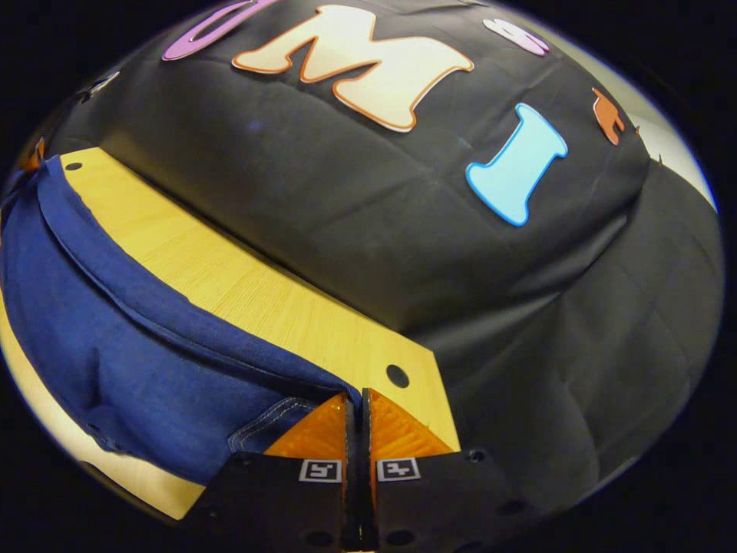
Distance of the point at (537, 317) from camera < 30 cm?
no
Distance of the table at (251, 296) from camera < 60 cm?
yes
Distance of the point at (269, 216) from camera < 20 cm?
no
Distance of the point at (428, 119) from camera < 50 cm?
yes
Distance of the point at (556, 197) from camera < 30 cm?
no
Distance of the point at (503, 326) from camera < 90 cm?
yes
